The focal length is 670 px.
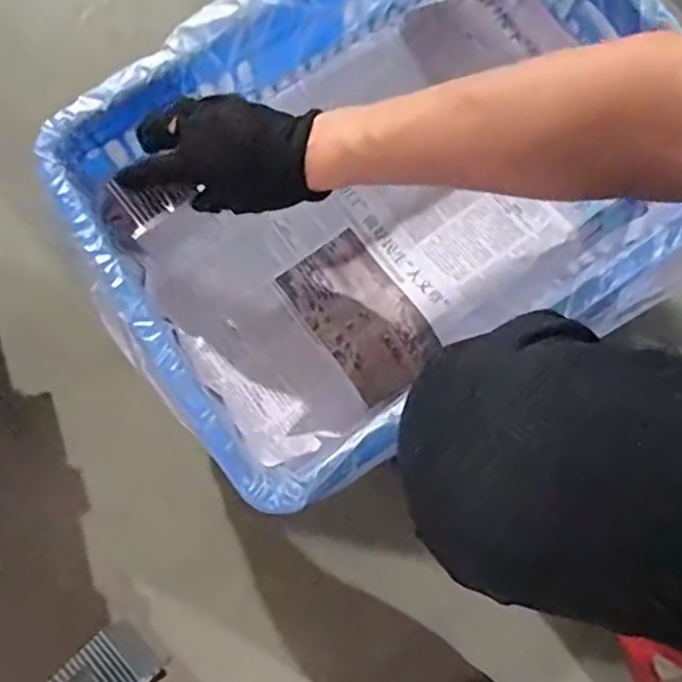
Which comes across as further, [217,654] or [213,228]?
[217,654]

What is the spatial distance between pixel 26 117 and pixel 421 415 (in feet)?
2.343

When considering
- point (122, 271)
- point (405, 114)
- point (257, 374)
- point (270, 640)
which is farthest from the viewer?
point (270, 640)

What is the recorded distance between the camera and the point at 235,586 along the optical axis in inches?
28.23

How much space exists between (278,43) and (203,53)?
0.077 metres

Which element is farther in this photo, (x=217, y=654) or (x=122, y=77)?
(x=217, y=654)

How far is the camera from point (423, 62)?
0.658 meters

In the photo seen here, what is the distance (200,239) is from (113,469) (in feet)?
0.950

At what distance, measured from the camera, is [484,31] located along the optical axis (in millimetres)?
652

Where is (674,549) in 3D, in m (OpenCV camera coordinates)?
(0.157, 0.098, 0.319)

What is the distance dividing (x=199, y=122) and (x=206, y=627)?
51.1 cm

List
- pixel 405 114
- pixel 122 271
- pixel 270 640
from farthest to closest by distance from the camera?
pixel 270 640, pixel 122 271, pixel 405 114

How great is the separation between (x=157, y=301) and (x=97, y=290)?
9.8 cm

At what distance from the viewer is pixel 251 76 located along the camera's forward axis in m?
0.591

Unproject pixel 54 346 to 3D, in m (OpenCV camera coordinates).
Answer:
(-0.327, 0.006, 0.762)

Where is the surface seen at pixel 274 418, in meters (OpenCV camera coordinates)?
(-0.058, 0.067, 0.587)

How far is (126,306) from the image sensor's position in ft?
1.582

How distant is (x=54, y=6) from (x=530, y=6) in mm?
567

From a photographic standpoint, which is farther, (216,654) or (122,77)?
(216,654)

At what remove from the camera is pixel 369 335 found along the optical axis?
60.1cm

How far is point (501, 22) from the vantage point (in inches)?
26.25

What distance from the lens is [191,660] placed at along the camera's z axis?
0.709 meters

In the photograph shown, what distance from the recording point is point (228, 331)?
602 mm
